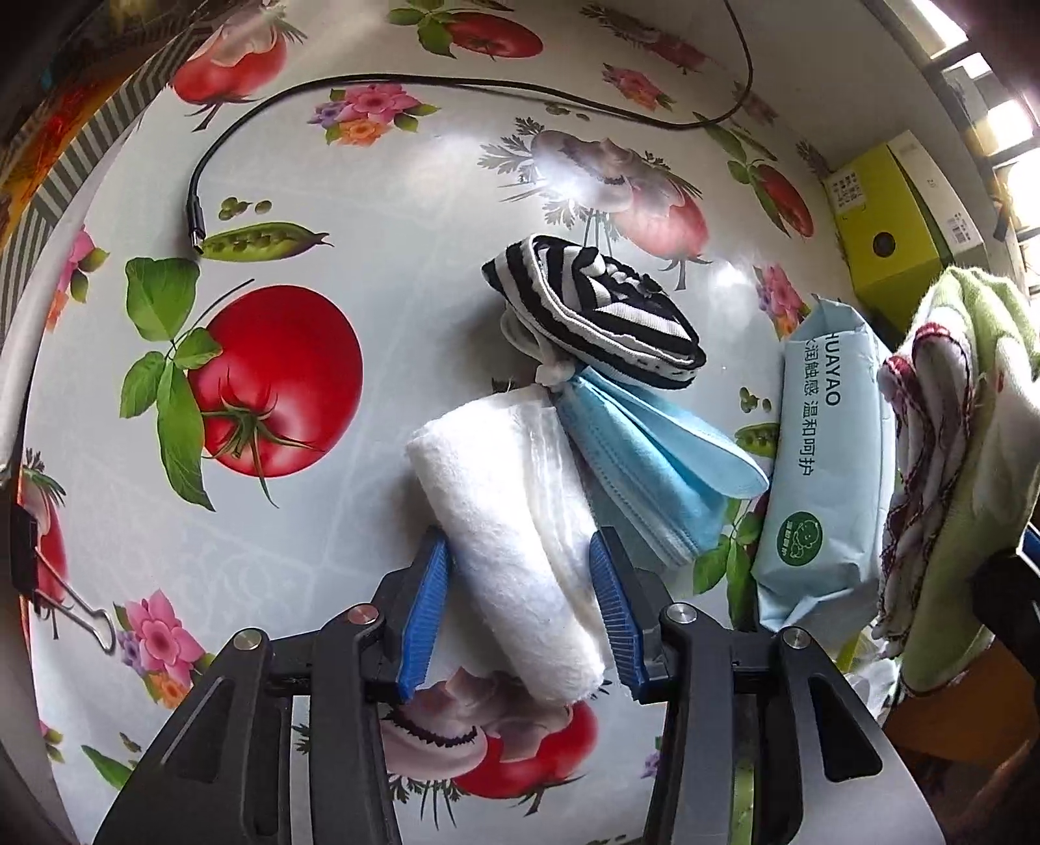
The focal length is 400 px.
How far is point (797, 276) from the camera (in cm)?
20.4
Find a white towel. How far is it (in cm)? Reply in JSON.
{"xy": [496, 470], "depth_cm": 11.4}
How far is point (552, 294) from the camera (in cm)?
11.3
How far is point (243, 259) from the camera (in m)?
0.115
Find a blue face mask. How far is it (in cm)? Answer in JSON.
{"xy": [669, 470], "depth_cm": 12.6}
